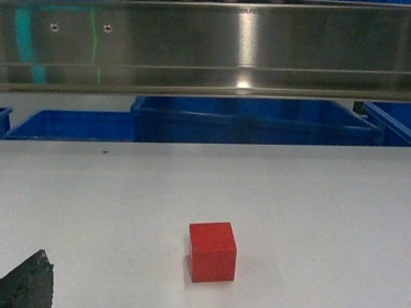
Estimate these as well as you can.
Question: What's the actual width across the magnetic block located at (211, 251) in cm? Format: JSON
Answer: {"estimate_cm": 3.7}

